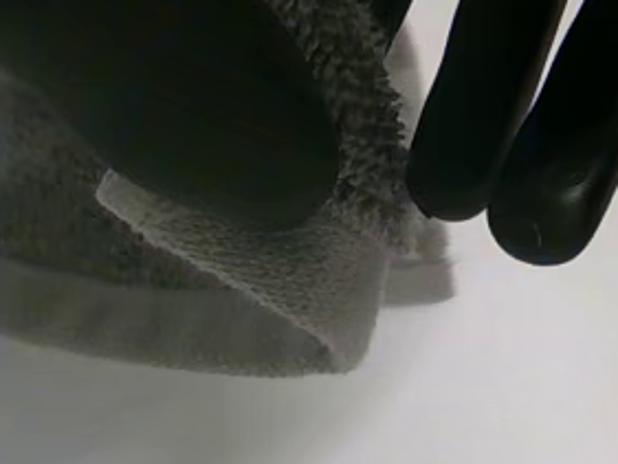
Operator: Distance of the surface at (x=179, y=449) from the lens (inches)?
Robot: 10.7 inches
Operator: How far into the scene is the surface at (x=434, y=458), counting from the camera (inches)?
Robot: 12.9 inches
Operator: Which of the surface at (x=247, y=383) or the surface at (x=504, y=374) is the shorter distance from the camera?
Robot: the surface at (x=247, y=383)
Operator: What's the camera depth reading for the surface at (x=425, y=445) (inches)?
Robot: 12.9 inches
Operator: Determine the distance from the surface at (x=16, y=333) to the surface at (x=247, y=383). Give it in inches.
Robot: 3.0 inches
